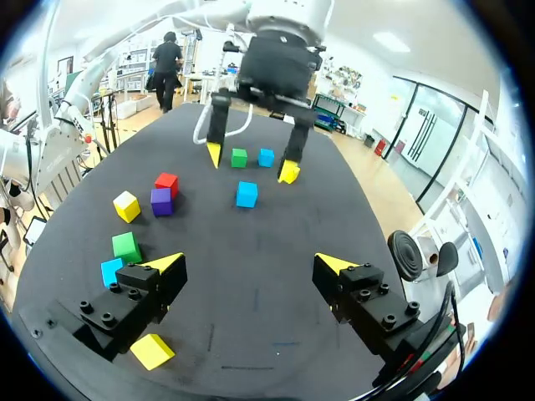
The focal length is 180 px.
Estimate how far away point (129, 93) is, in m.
3.129
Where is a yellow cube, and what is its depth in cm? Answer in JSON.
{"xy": [127, 205], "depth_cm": 20.1}
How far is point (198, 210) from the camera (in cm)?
27.0
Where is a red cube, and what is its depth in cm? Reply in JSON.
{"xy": [165, 180], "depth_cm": 25.9}
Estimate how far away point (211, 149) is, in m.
0.226
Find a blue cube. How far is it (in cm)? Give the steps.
Position in the image: (247, 190)
Endpoints: (245, 207), (249, 182)
Apparent size = √((249 - 245)² + (207 - 182)²) = 25 px
True size ≈ 4.2 cm
Depth = focal length · true size / apparent size = 180 · 4.2 / 25 = 30.2 cm
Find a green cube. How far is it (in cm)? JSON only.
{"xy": [125, 244], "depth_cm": 16.3}
